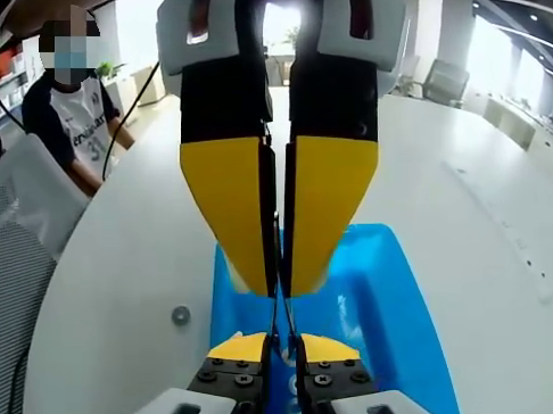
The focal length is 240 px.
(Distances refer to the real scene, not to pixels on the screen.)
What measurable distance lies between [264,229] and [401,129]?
49.1cm

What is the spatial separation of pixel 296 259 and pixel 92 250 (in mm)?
263

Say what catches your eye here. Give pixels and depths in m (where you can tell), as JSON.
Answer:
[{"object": "washer", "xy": [182, 315], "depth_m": 0.163}, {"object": "tweezers", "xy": [280, 291]}, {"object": "seated person", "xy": [68, 98]}]

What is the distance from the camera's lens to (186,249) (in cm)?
21.5

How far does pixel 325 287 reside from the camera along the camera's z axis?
0.583ft

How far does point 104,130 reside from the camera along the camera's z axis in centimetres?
67.8

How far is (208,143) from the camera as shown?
0.185 ft

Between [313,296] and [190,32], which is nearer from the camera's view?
[190,32]

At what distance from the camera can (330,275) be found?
18.1cm

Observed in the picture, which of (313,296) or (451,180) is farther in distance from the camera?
(451,180)

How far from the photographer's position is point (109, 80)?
2.57m

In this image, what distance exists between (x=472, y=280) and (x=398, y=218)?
0.11 meters

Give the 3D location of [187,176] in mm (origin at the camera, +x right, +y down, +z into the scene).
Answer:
(-23, -8, 59)

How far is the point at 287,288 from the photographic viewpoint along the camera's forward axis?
7.0cm

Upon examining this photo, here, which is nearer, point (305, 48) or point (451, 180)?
point (305, 48)

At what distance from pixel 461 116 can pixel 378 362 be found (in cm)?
87.2

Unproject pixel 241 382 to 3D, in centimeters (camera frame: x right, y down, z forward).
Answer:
(-1.2, 5.6, 6.1)

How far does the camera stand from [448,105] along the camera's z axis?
169.1cm
